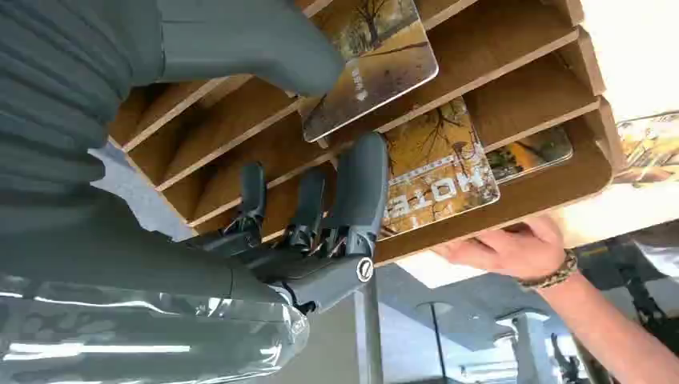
Q: Which is more close to camera, pixel column 399, row 76 or pixel column 232, row 158?
A: Pixel column 399, row 76
Q: What is the Euclidean distance between pixel column 399, row 76 and pixel column 456, row 141?
A: Approx. 0.040 m
Q: Give me the range from the camera to pixel column 435, row 92.
A: Approx. 0.131 m
Q: What distance is pixel column 355, row 59 from the camera at?
A: Approx. 0.128 m
Q: What depth does the camera see pixel column 568, row 141 at?
A: Approx. 0.142 m
Q: Report the depth value at pixel column 456, row 141.
A: Approx. 0.141 m
